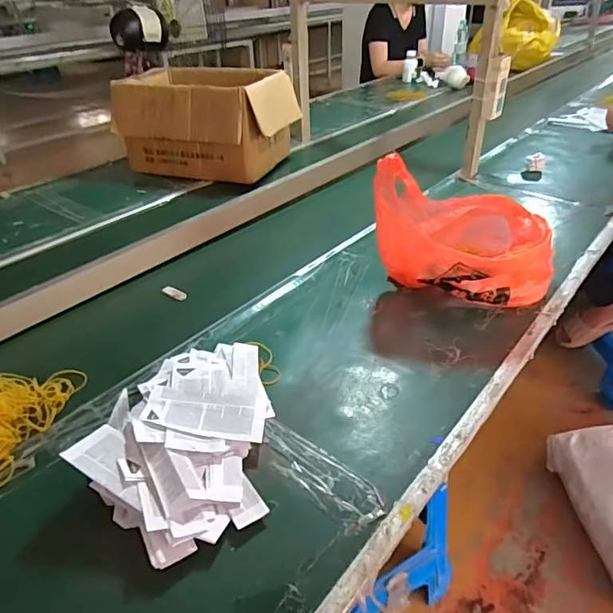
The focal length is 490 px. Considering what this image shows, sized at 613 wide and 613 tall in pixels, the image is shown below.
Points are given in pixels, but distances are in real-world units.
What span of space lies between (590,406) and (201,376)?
139.2 cm

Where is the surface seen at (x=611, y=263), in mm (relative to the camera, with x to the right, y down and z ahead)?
(942, -132, 1510)

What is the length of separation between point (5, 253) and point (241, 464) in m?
0.76

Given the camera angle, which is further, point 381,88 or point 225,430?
point 381,88

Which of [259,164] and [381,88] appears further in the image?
[381,88]

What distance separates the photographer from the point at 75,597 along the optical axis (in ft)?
1.47

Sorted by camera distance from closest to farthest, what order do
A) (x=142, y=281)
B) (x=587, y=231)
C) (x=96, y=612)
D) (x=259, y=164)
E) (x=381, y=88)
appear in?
(x=96, y=612), (x=142, y=281), (x=587, y=231), (x=259, y=164), (x=381, y=88)

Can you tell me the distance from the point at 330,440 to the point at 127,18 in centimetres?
173.9

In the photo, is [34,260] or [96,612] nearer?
[96,612]

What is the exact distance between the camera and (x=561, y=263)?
904 mm

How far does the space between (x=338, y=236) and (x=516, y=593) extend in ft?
2.97

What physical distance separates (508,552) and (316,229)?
0.90 meters

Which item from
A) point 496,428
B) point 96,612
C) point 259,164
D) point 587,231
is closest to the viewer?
point 96,612

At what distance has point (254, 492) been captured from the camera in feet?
1.71

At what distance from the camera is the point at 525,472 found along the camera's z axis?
1355 millimetres

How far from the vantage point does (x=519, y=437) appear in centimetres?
151.1

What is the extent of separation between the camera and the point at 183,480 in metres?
0.51

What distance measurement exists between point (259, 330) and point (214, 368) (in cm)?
13.2

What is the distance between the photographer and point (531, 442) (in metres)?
1.48

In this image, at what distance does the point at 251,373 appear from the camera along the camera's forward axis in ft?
2.21

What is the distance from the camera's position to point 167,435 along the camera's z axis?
544 millimetres

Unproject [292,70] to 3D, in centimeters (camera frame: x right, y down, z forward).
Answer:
(-4.1, -69.4, 143.5)

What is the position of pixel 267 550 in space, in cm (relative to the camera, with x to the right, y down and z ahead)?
(-3.8, 23.9, 47.8)
